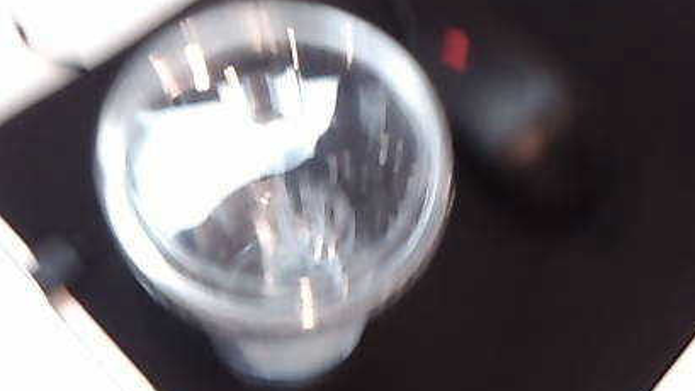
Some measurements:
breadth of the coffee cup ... 3.9 inches
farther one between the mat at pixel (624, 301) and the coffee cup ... The mat
